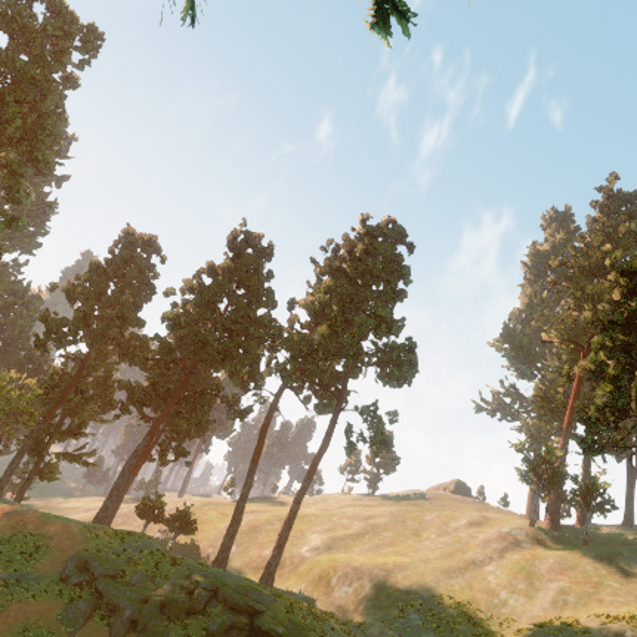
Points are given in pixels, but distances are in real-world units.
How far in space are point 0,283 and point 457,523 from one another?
75482mm

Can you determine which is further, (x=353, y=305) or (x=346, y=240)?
(x=346, y=240)

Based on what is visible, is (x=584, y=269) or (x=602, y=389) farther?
(x=584, y=269)

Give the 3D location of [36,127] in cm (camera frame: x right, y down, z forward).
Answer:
(-2519, -1672, 4616)

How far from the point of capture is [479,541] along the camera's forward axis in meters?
43.5

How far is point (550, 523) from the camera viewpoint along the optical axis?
49.4m

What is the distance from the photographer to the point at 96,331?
4908cm

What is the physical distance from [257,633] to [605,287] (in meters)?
52.1

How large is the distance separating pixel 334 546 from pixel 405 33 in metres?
43.7

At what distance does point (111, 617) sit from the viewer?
26308 mm

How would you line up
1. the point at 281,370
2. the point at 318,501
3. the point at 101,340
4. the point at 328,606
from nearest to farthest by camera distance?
the point at 328,606
the point at 281,370
the point at 101,340
the point at 318,501

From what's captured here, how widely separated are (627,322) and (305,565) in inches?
1290

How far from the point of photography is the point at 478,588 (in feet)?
114

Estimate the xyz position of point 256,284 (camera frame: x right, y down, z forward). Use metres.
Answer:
(-5.73, -2.91, 45.89)

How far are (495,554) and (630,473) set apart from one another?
29.7m

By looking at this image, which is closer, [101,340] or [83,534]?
[83,534]

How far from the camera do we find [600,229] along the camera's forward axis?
61125 mm

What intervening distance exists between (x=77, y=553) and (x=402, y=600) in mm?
22809

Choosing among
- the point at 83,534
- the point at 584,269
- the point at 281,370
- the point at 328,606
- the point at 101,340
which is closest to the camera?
the point at 83,534

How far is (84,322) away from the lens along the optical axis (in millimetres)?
45887

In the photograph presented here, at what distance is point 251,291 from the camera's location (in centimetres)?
4641

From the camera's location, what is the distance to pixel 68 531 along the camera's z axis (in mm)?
32012

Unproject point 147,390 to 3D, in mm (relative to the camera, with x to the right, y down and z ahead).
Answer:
(-15802, 7022, 44424)
